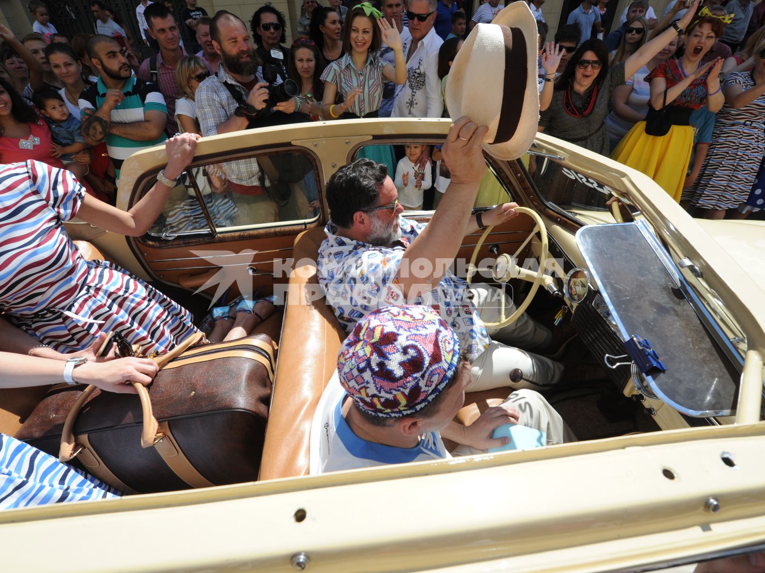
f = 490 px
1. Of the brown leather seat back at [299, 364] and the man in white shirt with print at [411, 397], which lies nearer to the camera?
The man in white shirt with print
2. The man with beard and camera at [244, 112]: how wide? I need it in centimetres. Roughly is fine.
44 cm
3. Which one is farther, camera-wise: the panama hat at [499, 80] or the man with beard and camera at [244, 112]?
The man with beard and camera
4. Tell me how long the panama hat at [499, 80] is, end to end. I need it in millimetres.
321 mm
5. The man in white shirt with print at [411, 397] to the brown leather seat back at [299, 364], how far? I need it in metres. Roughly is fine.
0.44 m
